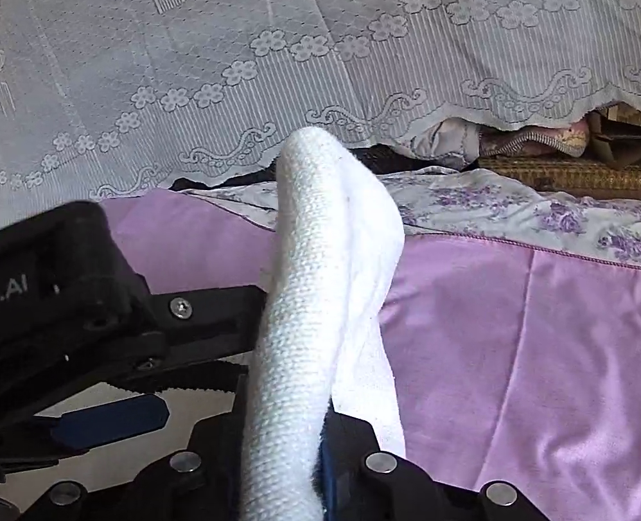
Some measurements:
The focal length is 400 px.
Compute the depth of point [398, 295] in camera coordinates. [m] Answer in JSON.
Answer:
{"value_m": 0.31}
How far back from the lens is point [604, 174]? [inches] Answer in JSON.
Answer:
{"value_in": 16}
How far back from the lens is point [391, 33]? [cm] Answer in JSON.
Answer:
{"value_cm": 44}
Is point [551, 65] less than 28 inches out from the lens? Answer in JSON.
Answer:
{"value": true}
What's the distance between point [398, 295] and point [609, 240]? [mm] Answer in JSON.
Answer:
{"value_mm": 204}
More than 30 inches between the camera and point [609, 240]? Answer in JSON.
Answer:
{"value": false}
